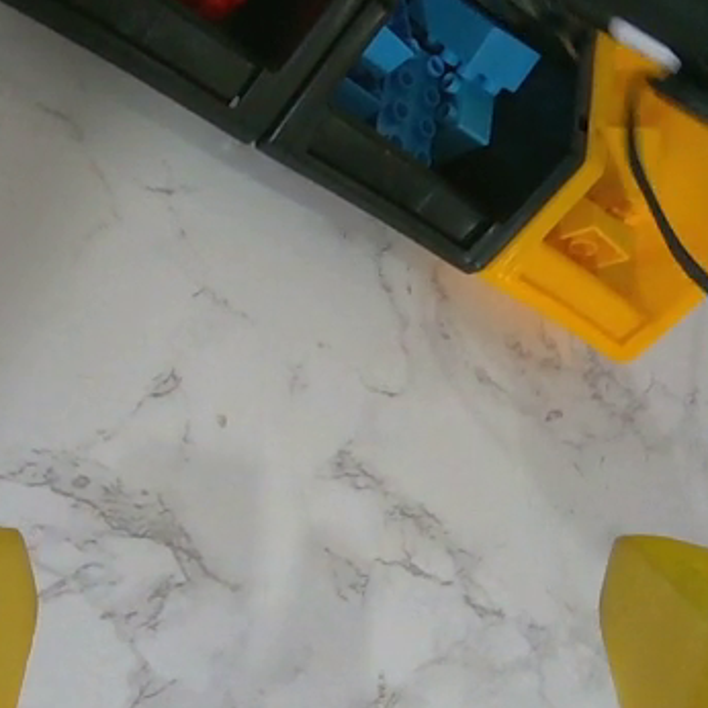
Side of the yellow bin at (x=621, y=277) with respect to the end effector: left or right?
Right, judging by the image.
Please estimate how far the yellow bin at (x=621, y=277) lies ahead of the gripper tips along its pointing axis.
It's 31 centimetres.
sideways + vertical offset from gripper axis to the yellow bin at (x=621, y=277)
Go 15 centimetres to the right and 11 centimetres down.
